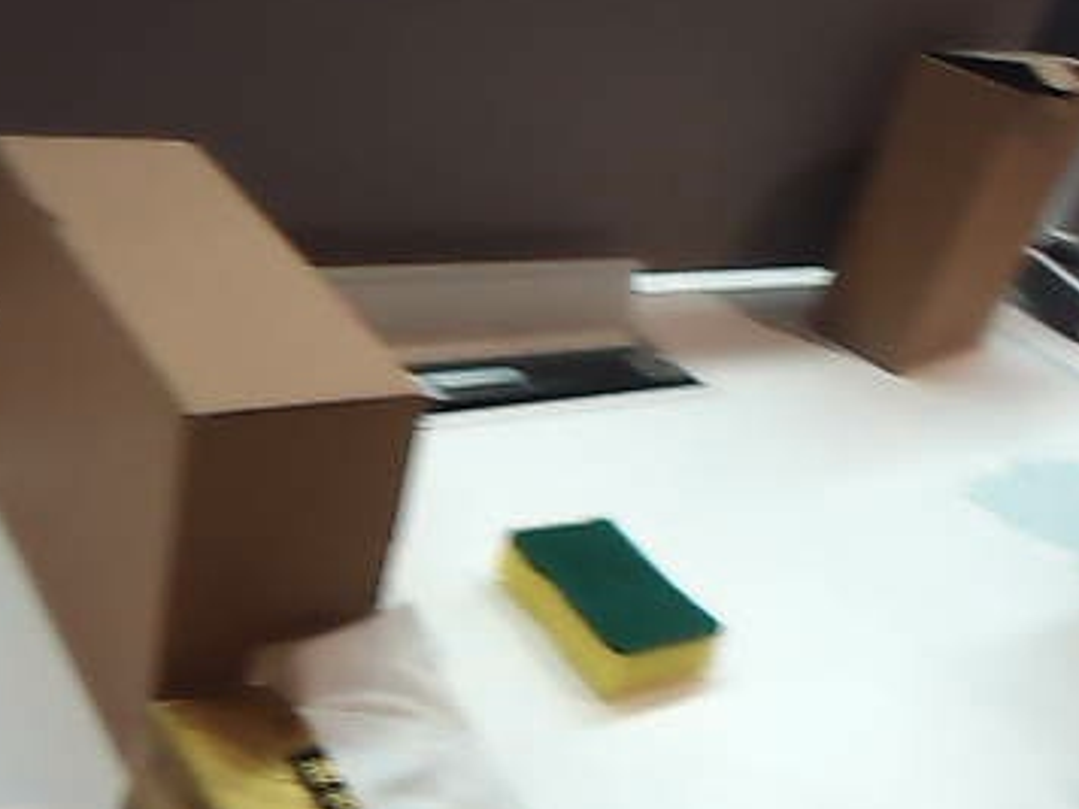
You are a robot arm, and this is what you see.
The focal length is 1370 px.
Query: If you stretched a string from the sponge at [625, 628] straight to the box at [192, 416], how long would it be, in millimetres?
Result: roughly 281 millimetres
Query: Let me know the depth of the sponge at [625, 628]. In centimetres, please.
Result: roughly 65.8 centimetres
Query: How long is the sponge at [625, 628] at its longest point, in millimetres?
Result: roughly 109 millimetres
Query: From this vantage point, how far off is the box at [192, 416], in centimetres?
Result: roughly 43.9 centimetres
